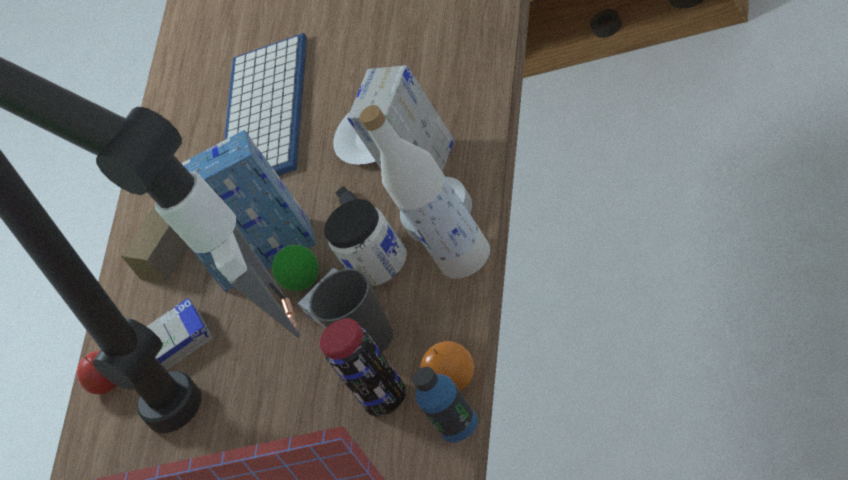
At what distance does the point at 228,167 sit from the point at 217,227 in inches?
24.15

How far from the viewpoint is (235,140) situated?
10.714 feet

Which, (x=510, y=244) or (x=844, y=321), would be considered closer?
(x=844, y=321)

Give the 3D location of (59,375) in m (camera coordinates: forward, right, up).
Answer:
(4.728, -0.747, -0.278)

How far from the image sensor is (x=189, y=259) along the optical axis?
346.7 cm

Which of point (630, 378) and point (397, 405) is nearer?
point (397, 405)

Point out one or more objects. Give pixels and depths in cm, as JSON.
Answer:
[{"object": "cup", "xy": [351, 303], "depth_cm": 317.4}, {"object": "keyboard", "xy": [269, 100], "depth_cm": 360.8}]

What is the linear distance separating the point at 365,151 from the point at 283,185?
0.163 metres

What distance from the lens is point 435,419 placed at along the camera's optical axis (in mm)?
2956

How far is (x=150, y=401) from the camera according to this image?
3.214 meters

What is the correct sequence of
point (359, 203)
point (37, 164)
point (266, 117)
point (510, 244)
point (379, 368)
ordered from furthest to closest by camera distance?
1. point (37, 164)
2. point (510, 244)
3. point (266, 117)
4. point (359, 203)
5. point (379, 368)

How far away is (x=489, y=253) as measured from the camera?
3188 millimetres

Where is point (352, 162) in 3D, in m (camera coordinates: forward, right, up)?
(3.423, -0.106, 0.115)

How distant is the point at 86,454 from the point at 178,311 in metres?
0.246

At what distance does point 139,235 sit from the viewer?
346.1 centimetres

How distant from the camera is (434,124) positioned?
332.8 centimetres

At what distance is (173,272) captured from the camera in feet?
11.356

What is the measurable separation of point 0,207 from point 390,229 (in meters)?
0.582
